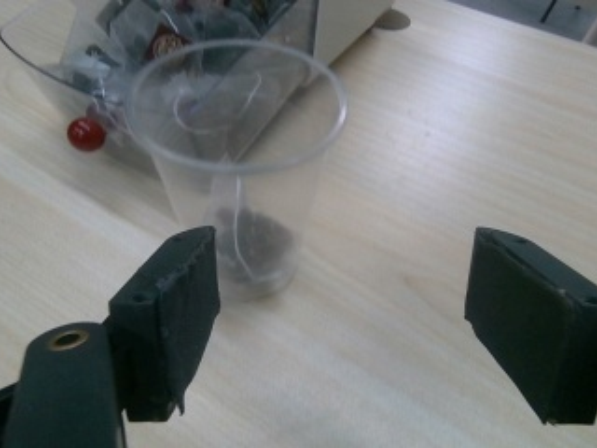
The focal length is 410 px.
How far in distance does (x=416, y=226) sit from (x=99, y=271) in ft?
0.540

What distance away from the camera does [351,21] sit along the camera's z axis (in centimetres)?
28.4

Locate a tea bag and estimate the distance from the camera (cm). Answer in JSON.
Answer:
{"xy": [256, 247], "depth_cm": 15.6}

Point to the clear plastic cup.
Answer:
(237, 140)

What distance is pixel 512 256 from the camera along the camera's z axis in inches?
3.21

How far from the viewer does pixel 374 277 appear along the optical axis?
0.203 metres

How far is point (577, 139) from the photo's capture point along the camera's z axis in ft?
0.939

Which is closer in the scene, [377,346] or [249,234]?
[249,234]

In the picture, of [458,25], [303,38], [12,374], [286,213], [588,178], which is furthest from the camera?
[458,25]

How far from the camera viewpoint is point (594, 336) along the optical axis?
0.065 metres

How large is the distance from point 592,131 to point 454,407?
0.801 feet

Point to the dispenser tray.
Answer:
(51, 64)

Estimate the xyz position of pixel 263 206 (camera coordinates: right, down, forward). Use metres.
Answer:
(-0.011, -0.006, 0.131)

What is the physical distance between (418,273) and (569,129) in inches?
7.37

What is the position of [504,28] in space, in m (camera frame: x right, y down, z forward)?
(0.200, -0.189, 0.386)

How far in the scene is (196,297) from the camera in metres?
0.084

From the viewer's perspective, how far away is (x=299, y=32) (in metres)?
0.228

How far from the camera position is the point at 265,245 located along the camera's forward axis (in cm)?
15.7

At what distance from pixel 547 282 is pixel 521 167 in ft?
0.725

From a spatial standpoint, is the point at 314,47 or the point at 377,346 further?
the point at 314,47
